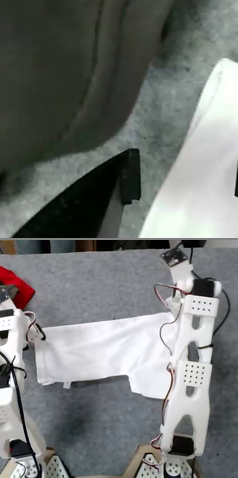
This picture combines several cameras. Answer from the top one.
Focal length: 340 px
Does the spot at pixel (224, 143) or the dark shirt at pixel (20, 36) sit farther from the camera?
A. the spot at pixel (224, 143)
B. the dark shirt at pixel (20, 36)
A
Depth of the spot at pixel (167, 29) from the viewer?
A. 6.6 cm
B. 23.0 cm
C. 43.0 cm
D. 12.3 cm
D
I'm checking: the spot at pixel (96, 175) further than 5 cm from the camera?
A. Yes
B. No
A
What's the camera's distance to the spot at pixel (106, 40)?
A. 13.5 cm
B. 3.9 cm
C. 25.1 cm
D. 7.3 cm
D
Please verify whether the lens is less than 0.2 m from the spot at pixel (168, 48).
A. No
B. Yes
B
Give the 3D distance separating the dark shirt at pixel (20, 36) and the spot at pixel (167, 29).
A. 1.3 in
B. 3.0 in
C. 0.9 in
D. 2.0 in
B
